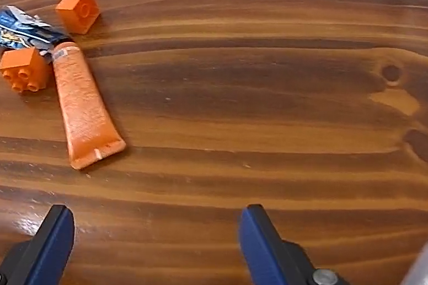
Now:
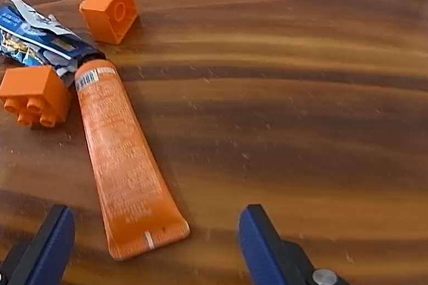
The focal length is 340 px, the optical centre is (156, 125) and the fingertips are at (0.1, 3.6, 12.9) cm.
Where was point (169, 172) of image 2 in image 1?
[114, 112]
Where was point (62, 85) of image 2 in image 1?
[43, 61]
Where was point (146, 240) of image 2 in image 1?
[95, 154]
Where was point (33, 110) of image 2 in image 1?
[23, 77]
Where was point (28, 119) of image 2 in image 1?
[19, 86]
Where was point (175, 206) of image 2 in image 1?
[115, 131]
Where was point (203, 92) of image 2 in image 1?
[141, 60]
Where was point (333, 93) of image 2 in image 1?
[239, 54]
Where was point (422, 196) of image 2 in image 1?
[313, 123]
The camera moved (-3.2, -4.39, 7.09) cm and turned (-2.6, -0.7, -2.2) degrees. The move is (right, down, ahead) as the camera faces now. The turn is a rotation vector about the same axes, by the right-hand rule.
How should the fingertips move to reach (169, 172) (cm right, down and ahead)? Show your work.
Same point in image 1: (114, 112)
Lens distortion: small
Corrected for the turn = (114, 112) rotated by (2.6, 0.7, 2.2) degrees = (119, 95)
Disparity in y = 95 - 172 = -77 px
Pixels from centre = 95 - 125 = -30 px
Depth = (focal length · move down - pixels from centre · move ahead) / disparity = (340 · (-4.39) - (-30) · 7.09) / (-77) = (-1492.6 - (-212.7)) / (-77) = -1279.9 / (-77) = 16.6 cm
Right of the camera = (x - centre x) · depth / focal length = (169 - 156) · 16.6 / 340 = 0.6 cm
Down from the camera = (y - centre y) · depth / focal length = (172 - 125) · 16.6 / 340 = 2.3 cm
From the fingertips = (right, down, depth) - fingertips = (0.6, 2.3, 16.6) - (0.1, 3.6, 12.9) = (0.5, -1.3, 3.7) cm
Between the fingers? no
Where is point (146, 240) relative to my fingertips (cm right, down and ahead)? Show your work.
Same point in image 1: (95, 154)
Lens distortion: small
Corrected for the turn = (95, 154) rotated by (2.6, 0.7, 2.2) degrees = (99, 136)
Disparity in y = 136 - 240 = -104 px
Pixels from centre = 136 - 125 = 11 px
Depth = (focal length · move down - pixels from centre · move ahead) / disparity = (340 · (-4.39) - 11 · 7.09) / (-104) = (-1492.6 - 77.99) / (-104) = -1570.59 / (-104) = 15.1 cm
Right of the camera ≈ -0.4 cm
Down from the camera ≈ 5.3 cm
From the fingertips = (right, down, depth) - fingertips = (-0.4, 5.3, 15.1) - (0.1, 3.6, 12.9) = (-0.5, 1.7, 2.2) cm
Between the fingers? no
